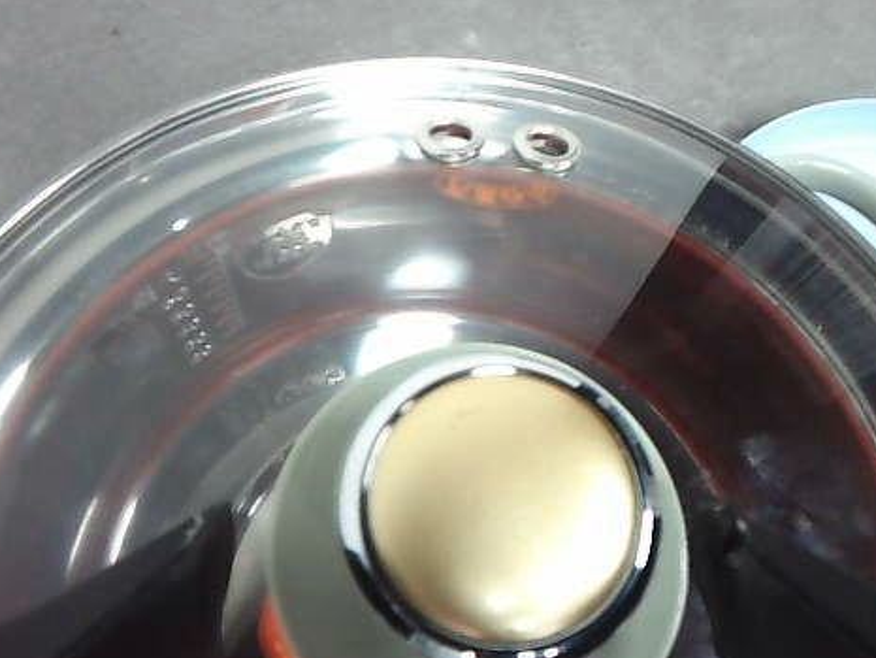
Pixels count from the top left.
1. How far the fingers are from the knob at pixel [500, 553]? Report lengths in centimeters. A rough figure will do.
Approximately 2cm
